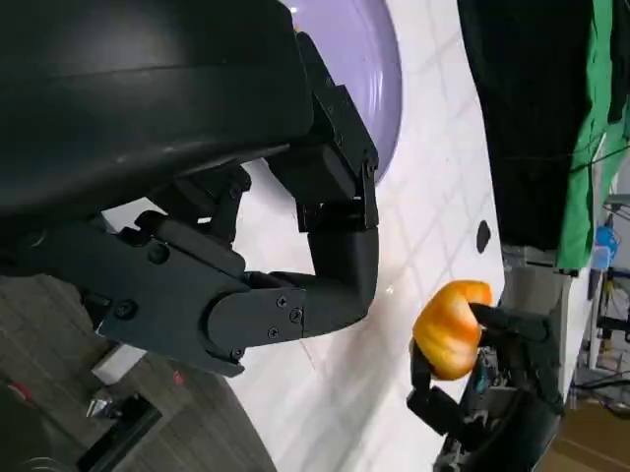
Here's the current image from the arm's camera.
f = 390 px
Estimate the real-world distance between pixel (543,429) and pixel (432,409). 8.3 centimeters
Which has the lower depth value, pixel (543,330) or pixel (435,445)? Pixel (543,330)
Where along the depth axis is pixel (430,322), counting from the camera? 32.7 centimeters
Which one's nearer, pixel (543,429) or pixel (432,409)? Pixel (543,429)
Could you work out the distance between pixel (435,445) and pixel (521,407)? 35.7 centimeters
How far apart are pixel (543,330) and pixel (515,347) in real space, point to point? 2.6 centimeters
How far does pixel (521,407) lie from the point of view of this shot? 28.9 centimeters
How far from the camera would you say pixel (515,347) is? 31.5 centimeters
